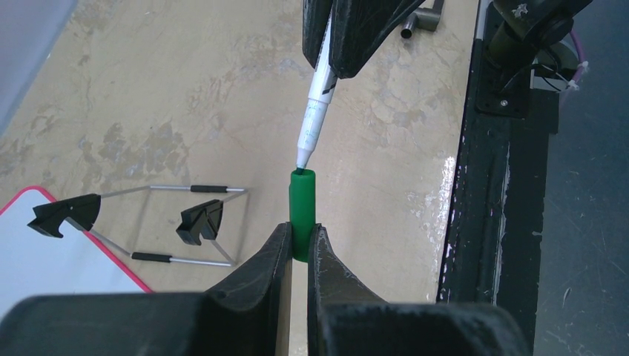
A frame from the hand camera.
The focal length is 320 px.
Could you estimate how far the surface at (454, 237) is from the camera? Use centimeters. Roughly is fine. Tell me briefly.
In this image, the depth of the surface at (454, 237) is roughly 41 cm.
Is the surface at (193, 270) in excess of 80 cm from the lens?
nope
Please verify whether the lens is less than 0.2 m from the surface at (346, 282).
yep
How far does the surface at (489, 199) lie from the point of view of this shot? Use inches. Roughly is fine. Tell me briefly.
The distance from the camera to the surface at (489, 199) is 17 in.
